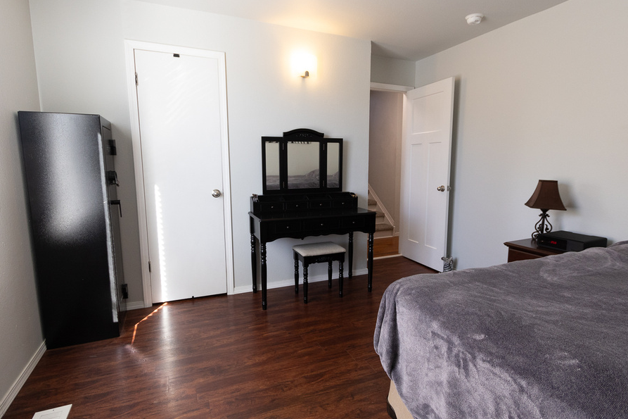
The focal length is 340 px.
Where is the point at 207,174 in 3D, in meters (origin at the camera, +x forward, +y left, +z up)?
(3.07, 0.94, 0.31)

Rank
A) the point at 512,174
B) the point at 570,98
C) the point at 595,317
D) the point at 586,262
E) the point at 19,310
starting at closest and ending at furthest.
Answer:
the point at 595,317 < the point at 586,262 < the point at 19,310 < the point at 570,98 < the point at 512,174

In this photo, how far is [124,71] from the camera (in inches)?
109

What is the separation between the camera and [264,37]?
10.2ft

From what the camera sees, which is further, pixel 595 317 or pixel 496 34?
pixel 496 34

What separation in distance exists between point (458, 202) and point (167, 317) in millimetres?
3093

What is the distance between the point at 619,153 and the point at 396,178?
10.7ft

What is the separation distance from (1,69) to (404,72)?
3679 millimetres

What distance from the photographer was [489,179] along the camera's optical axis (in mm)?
3322

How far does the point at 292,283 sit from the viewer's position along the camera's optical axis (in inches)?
137

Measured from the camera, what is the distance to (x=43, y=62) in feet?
8.45

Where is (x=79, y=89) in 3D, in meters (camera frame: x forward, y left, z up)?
(2.67, 1.77, 0.91)

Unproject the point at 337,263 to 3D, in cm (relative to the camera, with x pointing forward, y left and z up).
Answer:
(374, -27, -59)

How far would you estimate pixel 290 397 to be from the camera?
1811mm

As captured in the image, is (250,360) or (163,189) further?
(163,189)

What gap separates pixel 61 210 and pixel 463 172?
3.56 m

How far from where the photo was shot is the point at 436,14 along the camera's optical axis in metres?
2.81

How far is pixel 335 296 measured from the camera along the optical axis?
3191 millimetres

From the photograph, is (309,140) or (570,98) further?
(309,140)

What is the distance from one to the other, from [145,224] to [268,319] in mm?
1314

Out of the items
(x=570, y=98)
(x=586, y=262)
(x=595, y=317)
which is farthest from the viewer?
(x=570, y=98)

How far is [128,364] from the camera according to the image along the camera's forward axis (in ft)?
7.09

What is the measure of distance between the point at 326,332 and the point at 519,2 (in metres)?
2.94
